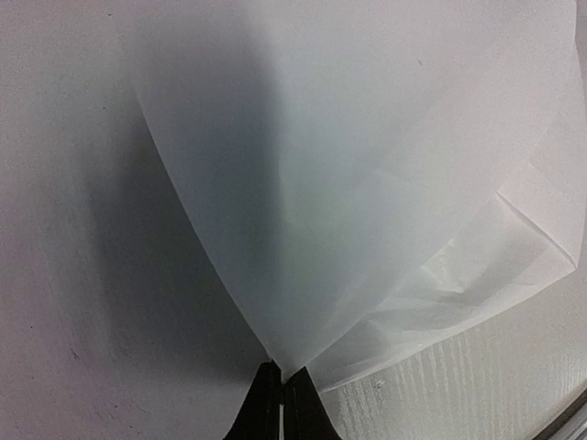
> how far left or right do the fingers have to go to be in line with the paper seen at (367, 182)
That's 1.1 in to the right.
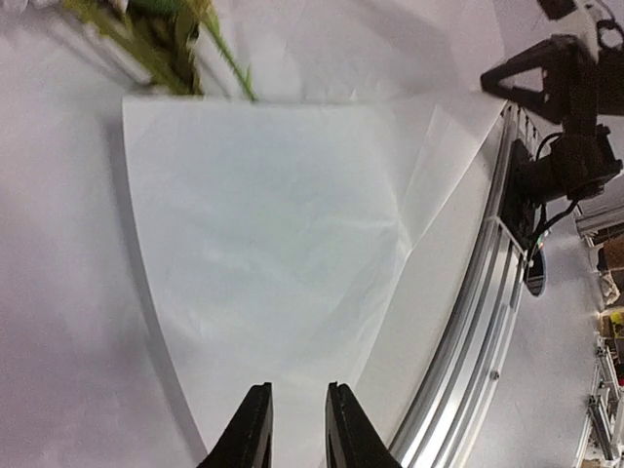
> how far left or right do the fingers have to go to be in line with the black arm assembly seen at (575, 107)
That's 8.4 in to the right.
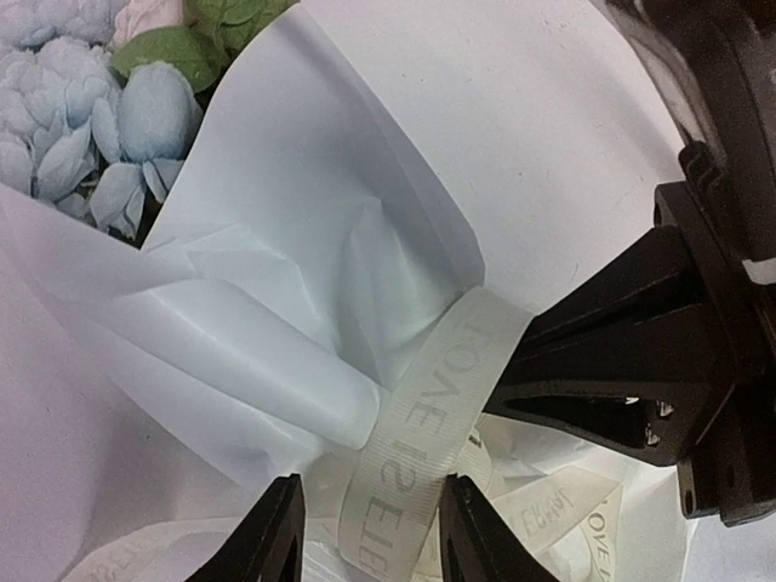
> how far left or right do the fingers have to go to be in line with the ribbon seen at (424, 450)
That's 0.4 in to the right.
